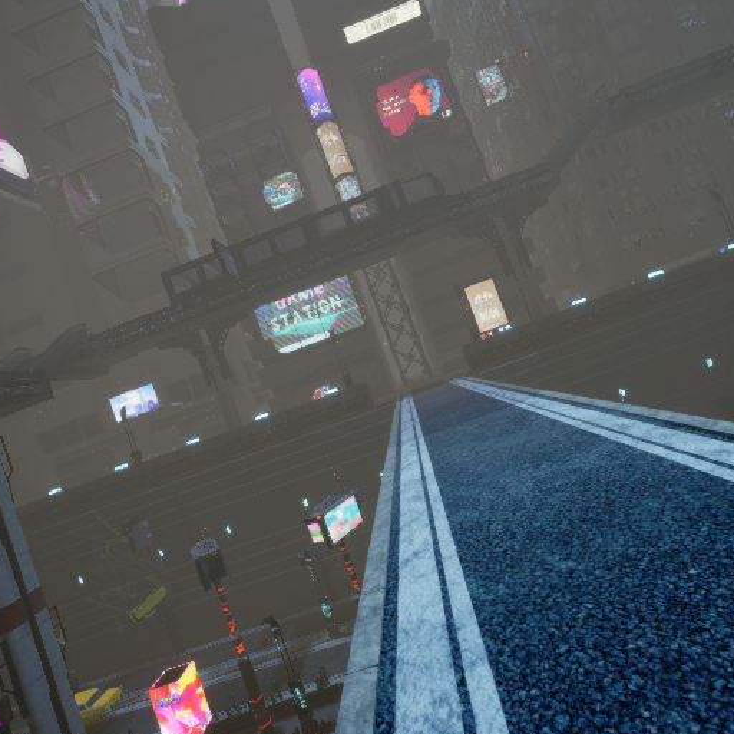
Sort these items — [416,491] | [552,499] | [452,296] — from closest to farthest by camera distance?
[552,499] → [416,491] → [452,296]

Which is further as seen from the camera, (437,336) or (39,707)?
(437,336)

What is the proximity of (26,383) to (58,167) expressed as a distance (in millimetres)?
36531

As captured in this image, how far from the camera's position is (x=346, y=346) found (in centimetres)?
4424

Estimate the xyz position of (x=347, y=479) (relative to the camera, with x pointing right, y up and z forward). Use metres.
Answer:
(-1.39, -8.13, 33.70)

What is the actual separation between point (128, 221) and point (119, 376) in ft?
57.3

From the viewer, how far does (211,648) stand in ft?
109

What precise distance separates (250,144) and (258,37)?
39.2 ft

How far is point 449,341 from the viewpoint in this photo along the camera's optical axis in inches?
1710

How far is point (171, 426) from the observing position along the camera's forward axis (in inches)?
1980

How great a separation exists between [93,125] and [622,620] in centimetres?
6536

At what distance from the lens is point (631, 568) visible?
3.74 meters

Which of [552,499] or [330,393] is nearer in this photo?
[552,499]

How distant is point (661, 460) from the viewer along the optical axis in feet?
18.4

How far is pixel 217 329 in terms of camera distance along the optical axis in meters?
37.9

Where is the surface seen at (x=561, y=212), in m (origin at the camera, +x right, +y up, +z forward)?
(19.74, 15.73, 46.10)

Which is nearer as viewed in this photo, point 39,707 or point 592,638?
point 592,638

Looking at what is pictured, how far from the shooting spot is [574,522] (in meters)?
4.87

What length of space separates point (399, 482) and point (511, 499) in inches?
137

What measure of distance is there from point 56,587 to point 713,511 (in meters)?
44.0

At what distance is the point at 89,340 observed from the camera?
34.7m

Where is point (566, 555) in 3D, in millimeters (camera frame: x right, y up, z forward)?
(1845, -1728, 4280)

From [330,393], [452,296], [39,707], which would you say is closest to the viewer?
[39,707]
